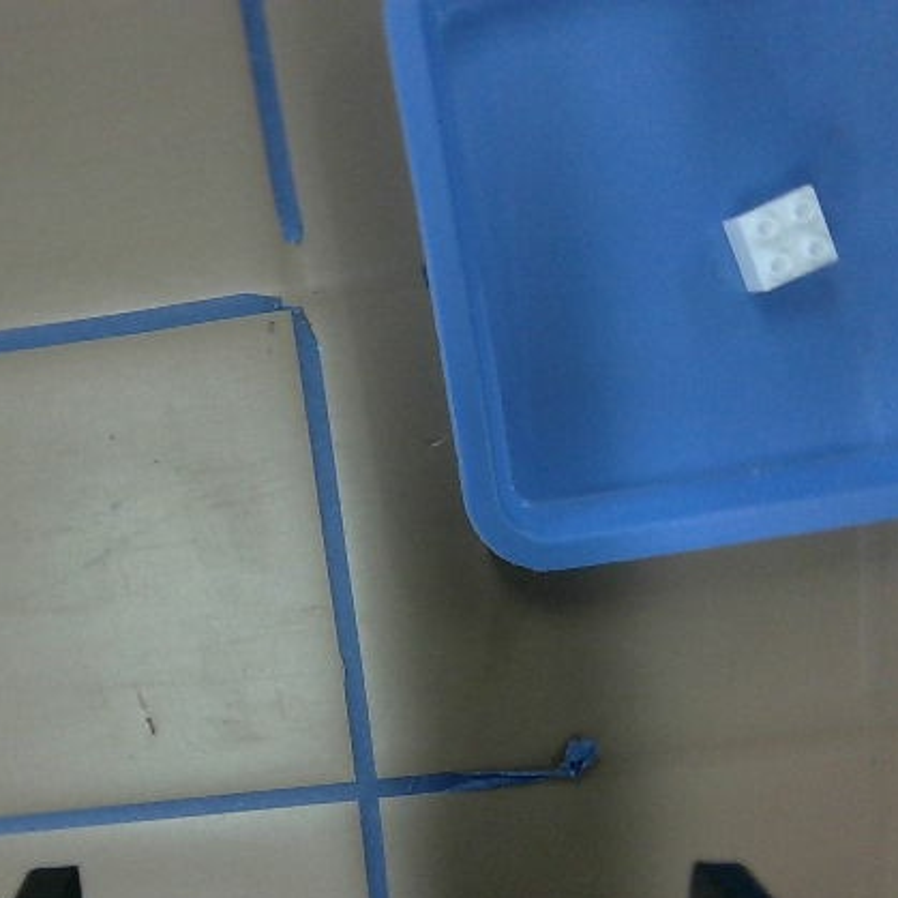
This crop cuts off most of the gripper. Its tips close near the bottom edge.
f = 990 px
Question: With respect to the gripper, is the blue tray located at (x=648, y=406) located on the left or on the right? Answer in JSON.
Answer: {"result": "right"}

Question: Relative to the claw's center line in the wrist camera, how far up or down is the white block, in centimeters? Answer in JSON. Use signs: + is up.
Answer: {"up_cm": 14.3}

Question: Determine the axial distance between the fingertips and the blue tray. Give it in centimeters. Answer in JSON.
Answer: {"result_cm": 29.5}

